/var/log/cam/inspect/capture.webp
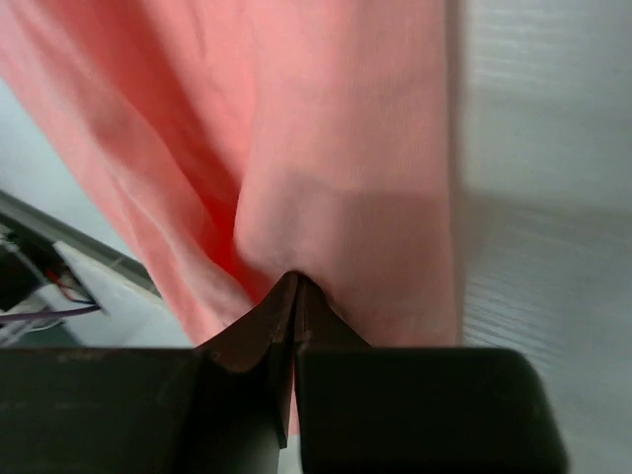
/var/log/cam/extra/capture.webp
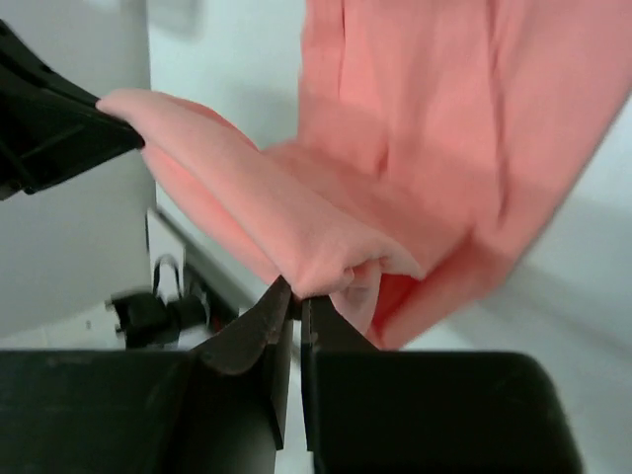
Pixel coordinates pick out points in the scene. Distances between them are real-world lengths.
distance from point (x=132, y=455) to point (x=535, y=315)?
10.5 inches.
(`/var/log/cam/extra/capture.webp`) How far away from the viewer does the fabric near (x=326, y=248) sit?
5.7 inches.
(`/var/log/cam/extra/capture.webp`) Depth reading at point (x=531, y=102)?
8.7 inches.
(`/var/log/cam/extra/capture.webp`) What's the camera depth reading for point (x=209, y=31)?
18.8 inches.
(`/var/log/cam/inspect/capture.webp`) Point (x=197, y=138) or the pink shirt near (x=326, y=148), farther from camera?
Point (x=197, y=138).
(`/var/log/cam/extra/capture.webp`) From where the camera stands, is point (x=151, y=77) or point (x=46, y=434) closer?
Point (x=46, y=434).
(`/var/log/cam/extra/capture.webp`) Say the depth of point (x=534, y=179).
9.0 inches.
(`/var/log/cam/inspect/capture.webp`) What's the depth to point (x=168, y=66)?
5.5 inches.
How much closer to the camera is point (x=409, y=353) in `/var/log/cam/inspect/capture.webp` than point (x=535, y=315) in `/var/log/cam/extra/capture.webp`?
8.2 inches.
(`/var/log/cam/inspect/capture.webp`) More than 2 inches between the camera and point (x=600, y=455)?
Yes.
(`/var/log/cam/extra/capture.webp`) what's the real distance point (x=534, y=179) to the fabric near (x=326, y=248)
6.2 inches.
